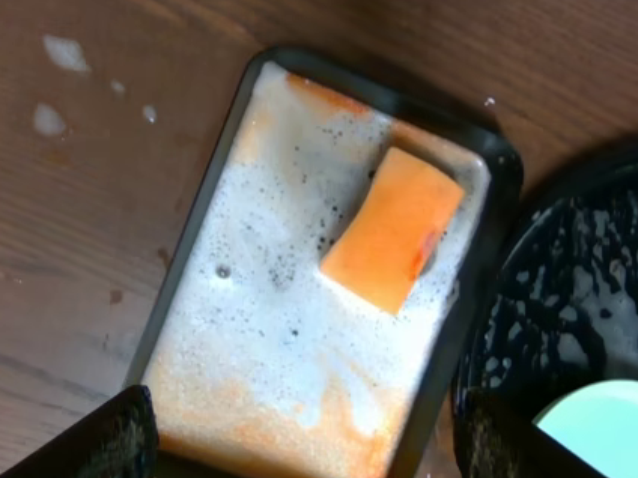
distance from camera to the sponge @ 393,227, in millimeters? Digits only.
304
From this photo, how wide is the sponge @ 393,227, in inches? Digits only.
2.1
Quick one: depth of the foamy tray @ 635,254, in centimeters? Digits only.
35.3
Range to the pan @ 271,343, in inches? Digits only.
12.6
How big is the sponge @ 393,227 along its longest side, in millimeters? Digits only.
95
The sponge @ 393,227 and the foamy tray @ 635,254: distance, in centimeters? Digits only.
19.3
